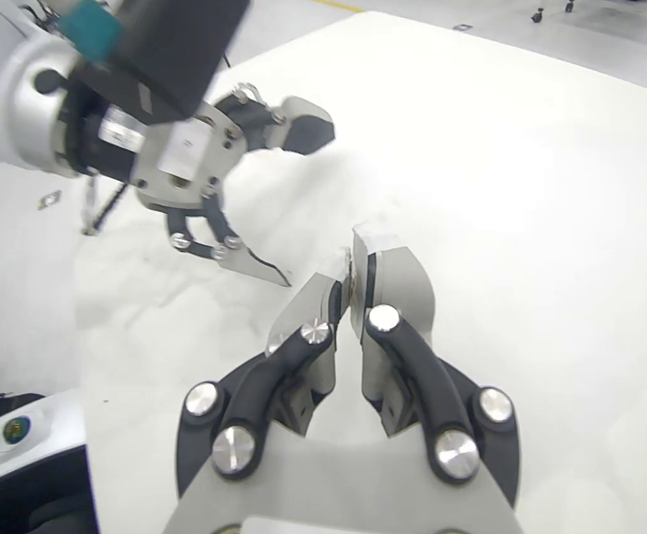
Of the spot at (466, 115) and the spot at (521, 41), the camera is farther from the spot at (521, 41).
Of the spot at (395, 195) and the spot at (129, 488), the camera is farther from the spot at (395, 195).
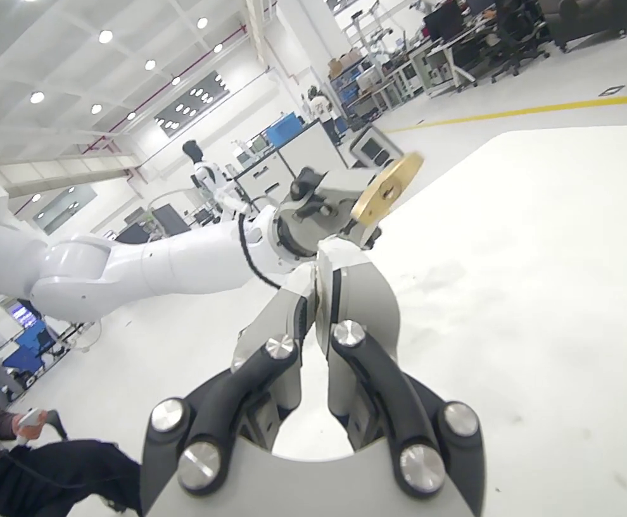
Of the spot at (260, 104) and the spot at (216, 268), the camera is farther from the spot at (260, 104).
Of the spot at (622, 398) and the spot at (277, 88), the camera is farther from the spot at (277, 88).
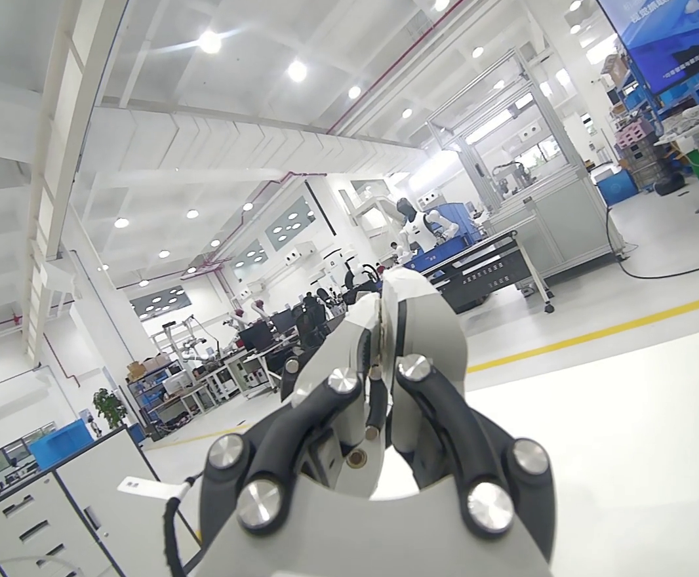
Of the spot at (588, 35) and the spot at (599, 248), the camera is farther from the spot at (588, 35).
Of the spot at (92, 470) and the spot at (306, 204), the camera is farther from the spot at (306, 204).
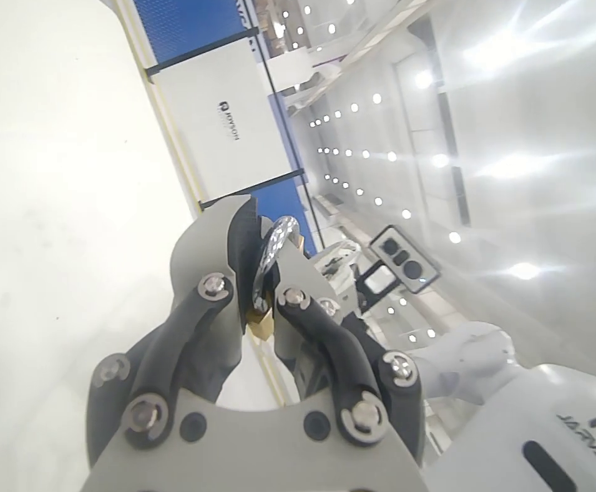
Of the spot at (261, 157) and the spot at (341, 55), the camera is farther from the spot at (341, 55).
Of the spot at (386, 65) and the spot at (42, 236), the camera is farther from the spot at (386, 65).
